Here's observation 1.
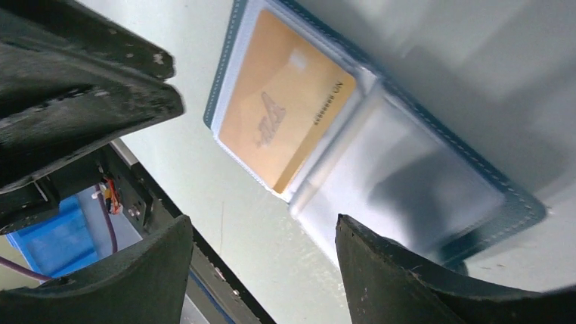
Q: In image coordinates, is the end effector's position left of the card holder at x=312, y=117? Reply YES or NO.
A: YES
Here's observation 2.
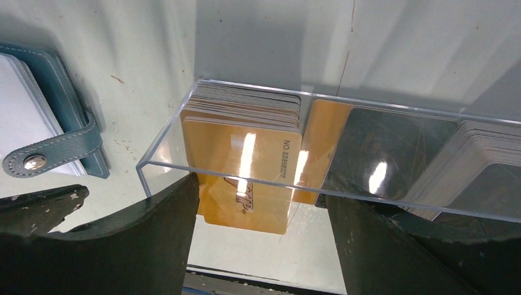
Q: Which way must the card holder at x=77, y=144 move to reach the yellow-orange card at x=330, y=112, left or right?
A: Right
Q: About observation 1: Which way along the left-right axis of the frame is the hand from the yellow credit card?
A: Left
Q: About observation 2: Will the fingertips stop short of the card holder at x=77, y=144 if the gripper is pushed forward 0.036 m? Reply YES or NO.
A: NO
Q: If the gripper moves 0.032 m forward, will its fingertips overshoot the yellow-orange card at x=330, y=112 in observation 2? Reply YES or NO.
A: YES
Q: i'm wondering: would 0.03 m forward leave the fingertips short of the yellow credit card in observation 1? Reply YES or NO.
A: YES
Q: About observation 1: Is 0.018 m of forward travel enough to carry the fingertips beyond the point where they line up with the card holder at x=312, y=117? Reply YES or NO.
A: NO
